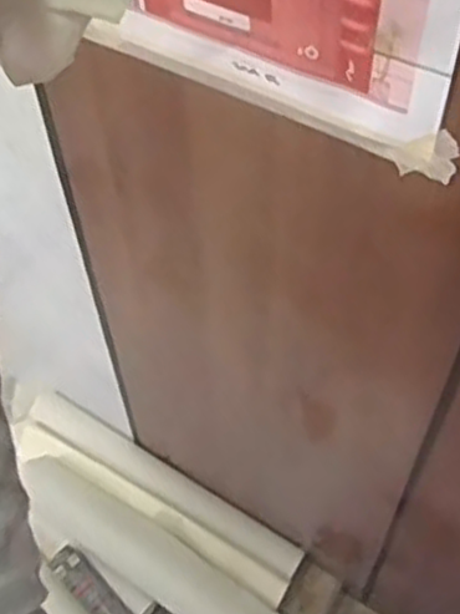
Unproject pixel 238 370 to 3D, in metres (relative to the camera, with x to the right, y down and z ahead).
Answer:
(0.010, 0.080, 1.103)

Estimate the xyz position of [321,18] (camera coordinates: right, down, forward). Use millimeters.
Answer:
(60, -190, 545)

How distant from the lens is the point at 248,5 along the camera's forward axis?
1.876ft

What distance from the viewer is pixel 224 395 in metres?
1.210

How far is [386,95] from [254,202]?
0.228 meters

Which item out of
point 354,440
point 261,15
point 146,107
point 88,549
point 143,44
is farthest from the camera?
point 88,549

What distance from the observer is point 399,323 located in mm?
794

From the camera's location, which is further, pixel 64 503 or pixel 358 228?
pixel 64 503

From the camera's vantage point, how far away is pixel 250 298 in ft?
2.994

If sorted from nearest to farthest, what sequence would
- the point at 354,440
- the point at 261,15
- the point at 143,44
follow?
the point at 261,15
the point at 143,44
the point at 354,440

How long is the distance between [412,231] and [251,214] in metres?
0.169

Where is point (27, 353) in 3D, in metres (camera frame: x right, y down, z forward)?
(-0.398, 0.089, 1.677)

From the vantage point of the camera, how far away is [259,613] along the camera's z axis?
1.448 metres

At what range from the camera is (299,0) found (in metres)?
0.543

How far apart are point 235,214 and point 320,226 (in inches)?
3.71

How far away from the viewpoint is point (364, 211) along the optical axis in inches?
27.42

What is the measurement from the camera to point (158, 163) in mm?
812

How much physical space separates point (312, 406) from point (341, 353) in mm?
159

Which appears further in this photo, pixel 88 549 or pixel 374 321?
pixel 88 549

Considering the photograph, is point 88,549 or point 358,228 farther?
point 88,549

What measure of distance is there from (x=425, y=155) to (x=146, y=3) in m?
0.240

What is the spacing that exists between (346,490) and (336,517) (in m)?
0.125

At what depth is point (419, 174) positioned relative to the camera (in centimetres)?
62.4
